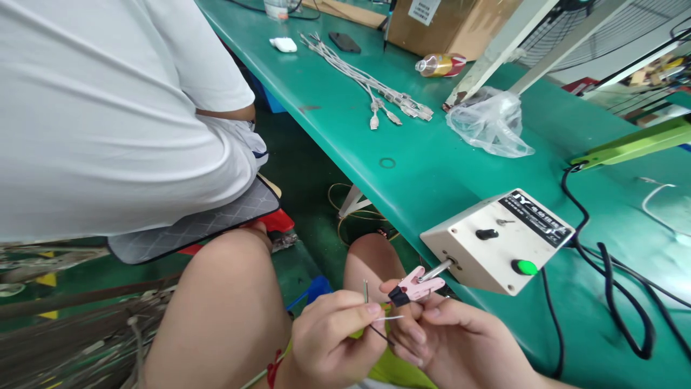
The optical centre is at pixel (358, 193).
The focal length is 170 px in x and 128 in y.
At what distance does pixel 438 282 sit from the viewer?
166 millimetres

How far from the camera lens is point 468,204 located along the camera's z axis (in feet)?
0.895

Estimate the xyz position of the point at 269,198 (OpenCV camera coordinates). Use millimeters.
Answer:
(-268, 20, 506)

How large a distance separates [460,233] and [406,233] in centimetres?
7.1

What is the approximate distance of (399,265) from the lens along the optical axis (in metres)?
0.377

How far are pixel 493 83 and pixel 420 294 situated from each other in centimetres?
108.5

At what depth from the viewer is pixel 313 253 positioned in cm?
91.6

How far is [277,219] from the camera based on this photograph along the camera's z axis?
817mm

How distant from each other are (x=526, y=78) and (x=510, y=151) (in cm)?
45.2

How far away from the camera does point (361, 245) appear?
16.96 inches

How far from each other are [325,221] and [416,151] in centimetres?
82.5

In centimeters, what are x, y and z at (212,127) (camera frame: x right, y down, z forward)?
(-30.9, -18.6, 35.6)

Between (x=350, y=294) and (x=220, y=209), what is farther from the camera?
(x=220, y=209)

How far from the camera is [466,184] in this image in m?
0.302

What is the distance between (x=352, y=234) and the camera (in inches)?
39.23

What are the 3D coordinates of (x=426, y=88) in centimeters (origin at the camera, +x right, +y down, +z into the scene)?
(22.9, -46.9, 56.8)

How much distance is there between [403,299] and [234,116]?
0.481 metres

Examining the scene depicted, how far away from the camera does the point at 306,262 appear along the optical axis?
34.47 inches

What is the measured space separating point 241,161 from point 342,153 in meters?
0.260
